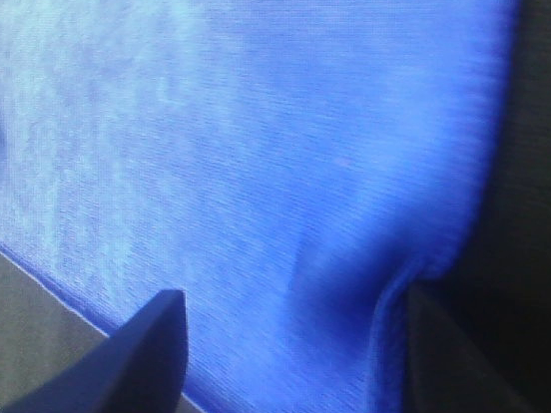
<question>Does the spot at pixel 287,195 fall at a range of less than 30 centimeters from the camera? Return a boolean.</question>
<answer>true</answer>
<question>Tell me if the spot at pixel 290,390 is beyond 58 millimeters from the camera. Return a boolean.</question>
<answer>true</answer>
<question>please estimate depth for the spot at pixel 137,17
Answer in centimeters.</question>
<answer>16.2</answer>
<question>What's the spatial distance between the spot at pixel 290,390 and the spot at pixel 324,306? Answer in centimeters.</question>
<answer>3.0</answer>
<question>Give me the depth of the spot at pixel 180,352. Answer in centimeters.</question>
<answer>11.4</answer>
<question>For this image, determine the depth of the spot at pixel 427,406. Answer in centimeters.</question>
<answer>10.8</answer>
